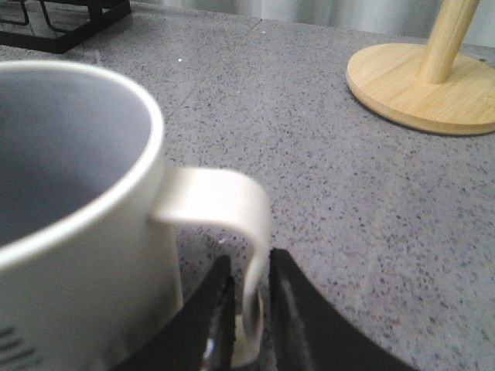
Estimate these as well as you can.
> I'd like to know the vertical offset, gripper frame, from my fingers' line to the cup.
up 48 millimetres
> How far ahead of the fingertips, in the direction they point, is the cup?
15 millimetres
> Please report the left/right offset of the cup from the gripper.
left 50 millimetres
